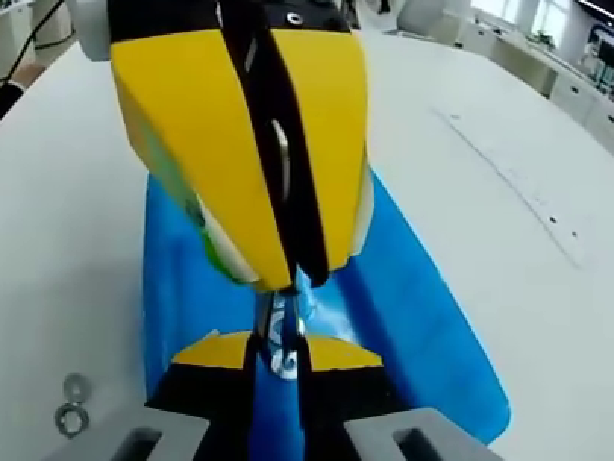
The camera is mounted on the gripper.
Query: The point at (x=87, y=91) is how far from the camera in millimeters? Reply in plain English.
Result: Roughly 306 millimeters from the viewpoint.
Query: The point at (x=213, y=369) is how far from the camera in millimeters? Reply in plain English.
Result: Roughly 82 millimeters from the viewpoint.
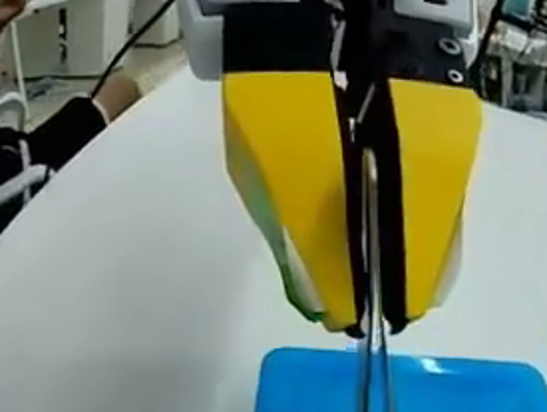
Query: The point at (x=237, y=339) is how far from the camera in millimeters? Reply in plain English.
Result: Roughly 228 millimeters from the viewpoint.
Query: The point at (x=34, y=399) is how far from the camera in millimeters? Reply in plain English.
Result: Roughly 183 millimeters from the viewpoint.
